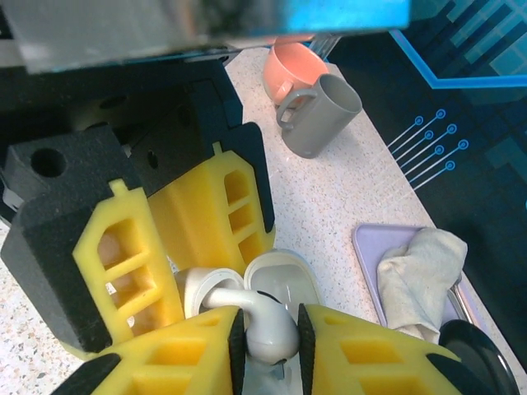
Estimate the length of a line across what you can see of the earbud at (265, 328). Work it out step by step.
Real span ≈ 2.5 cm
Edge pixels: (228, 289), (291, 356)
Span in pixels = sqrt((291 - 228)^2 + (356 - 289)^2) = 92 px
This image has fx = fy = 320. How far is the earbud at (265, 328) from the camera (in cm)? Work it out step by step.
Depth = focal length * real span / span in pixels = 320 * 2.5 / 92 = 8.7 cm
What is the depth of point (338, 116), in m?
0.466
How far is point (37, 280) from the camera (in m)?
0.069
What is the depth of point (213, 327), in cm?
7.4
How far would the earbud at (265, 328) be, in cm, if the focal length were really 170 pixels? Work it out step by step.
Depth = focal length * real span / span in pixels = 170 * 2.5 / 92 = 4.6 cm
